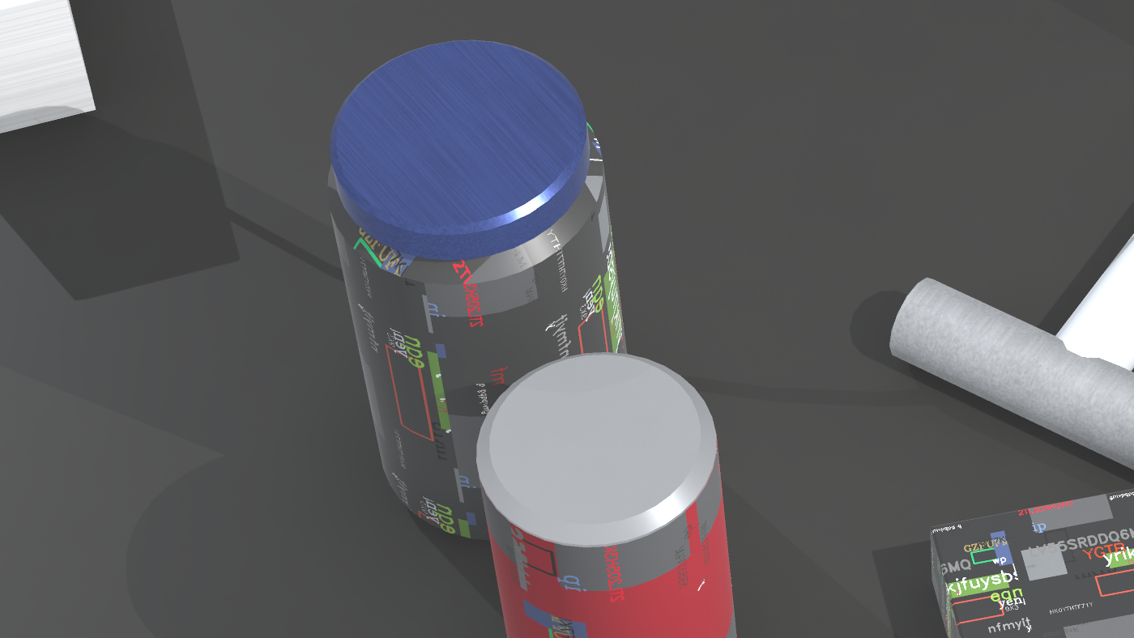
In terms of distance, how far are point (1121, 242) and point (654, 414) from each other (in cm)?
24.1

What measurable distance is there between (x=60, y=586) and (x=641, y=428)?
0.227m

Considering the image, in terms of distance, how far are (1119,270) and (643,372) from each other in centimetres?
20.2

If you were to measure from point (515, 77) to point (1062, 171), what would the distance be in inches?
9.22

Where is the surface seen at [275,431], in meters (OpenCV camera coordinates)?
(-0.091, 0.035, 1.304)

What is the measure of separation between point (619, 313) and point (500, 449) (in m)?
0.107

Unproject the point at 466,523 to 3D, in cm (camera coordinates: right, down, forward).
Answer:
(-3.0, 6.2, 125.8)

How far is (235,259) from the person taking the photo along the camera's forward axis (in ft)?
4.428

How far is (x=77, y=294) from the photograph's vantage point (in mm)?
1346

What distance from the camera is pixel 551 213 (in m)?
1.164

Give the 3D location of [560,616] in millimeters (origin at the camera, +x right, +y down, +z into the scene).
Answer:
(-2, 82, 1151)

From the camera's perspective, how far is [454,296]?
46.11 inches

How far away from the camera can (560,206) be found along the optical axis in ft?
3.828

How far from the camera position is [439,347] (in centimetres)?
119.1

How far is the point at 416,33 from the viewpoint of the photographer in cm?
140.5

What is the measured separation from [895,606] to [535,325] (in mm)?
146

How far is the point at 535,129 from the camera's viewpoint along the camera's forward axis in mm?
1174

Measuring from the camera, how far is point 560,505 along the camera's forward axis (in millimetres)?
1125
